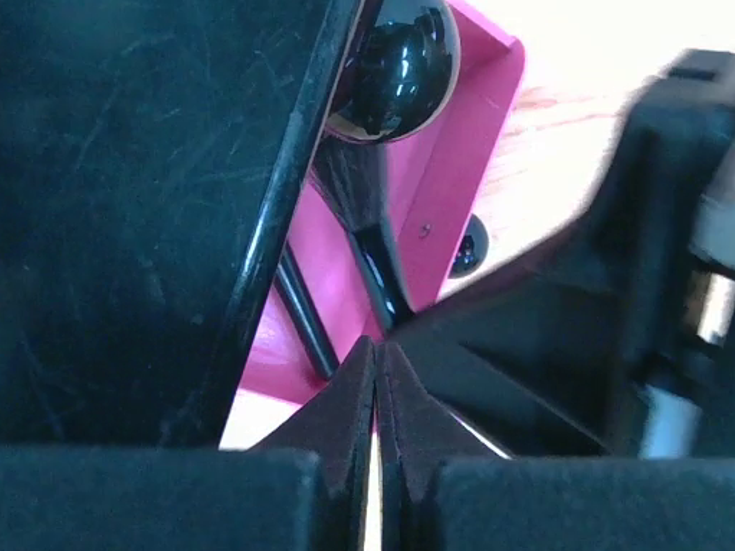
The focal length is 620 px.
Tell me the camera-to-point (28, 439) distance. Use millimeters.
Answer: Roughly 84 mm.
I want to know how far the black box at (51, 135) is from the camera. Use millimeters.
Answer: Roughly 82 mm.
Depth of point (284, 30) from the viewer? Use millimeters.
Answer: Roughly 88 mm.
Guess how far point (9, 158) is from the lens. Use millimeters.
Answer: Roughly 81 mm.
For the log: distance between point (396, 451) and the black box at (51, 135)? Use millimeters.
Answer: Roughly 61 mm.
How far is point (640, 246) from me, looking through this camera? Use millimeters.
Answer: Roughly 112 mm.
